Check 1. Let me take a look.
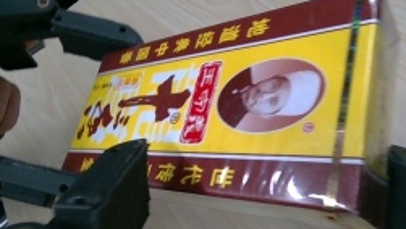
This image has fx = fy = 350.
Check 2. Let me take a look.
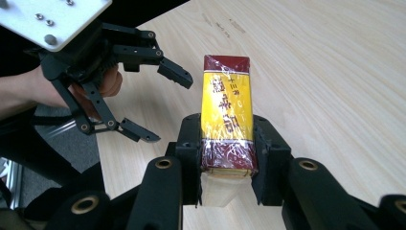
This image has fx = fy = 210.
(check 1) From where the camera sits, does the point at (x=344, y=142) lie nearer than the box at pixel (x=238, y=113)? yes
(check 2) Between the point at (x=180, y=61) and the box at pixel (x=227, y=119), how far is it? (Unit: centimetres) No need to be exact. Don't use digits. twenty-nine centimetres
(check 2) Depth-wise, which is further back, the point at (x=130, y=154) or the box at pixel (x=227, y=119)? the point at (x=130, y=154)
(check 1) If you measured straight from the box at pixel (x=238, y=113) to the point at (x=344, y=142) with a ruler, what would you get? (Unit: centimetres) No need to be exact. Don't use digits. three centimetres
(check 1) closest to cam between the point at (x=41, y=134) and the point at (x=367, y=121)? the point at (x=367, y=121)
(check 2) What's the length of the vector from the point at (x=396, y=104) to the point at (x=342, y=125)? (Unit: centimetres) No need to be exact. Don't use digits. seven centimetres
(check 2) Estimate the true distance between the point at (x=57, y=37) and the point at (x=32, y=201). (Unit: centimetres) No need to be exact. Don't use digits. thirty-six centimetres
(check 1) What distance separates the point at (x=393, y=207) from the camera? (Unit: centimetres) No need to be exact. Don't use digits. eight centimetres
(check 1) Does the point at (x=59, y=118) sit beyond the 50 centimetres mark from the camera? no
